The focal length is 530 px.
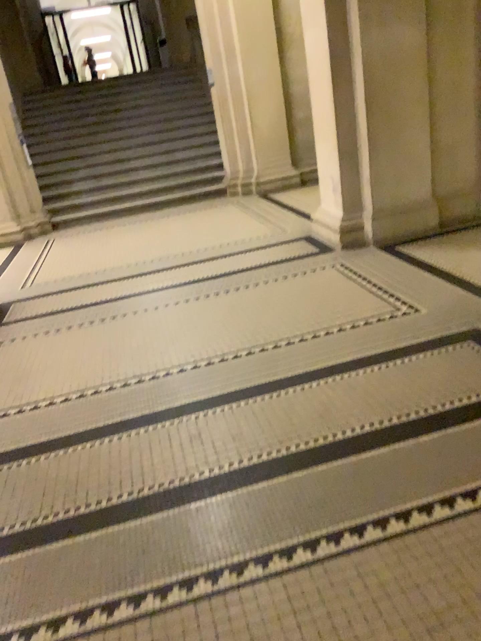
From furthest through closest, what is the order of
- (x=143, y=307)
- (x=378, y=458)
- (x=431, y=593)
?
(x=143, y=307)
(x=378, y=458)
(x=431, y=593)

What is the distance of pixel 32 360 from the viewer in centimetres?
352

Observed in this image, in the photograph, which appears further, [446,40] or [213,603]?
[446,40]

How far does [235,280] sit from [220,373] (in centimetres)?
164

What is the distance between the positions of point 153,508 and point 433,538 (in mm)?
984

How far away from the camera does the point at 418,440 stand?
6.93 ft

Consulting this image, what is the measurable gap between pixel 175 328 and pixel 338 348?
120 centimetres

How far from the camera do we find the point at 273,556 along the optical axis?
1689mm

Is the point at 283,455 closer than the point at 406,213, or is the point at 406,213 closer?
the point at 283,455

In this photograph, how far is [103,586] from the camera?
5.51 ft

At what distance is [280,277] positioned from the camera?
433 centimetres

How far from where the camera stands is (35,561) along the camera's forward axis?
1.82m

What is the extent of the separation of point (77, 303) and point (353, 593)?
11.8 ft

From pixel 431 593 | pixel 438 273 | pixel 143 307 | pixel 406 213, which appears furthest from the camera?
pixel 406 213

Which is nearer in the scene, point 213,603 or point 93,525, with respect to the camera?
point 213,603

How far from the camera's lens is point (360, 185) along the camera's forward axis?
14.5 feet

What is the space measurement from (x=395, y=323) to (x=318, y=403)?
973 millimetres

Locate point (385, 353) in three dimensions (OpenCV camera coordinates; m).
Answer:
(0.78, 0.21, 2.84)

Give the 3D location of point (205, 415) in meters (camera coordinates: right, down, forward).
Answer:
(-0.16, 0.49, 2.54)

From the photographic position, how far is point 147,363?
3205 millimetres

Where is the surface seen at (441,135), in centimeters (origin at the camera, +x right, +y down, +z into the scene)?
(169, -149, 446)

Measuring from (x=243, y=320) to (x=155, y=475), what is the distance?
62.5 inches

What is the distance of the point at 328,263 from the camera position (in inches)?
177
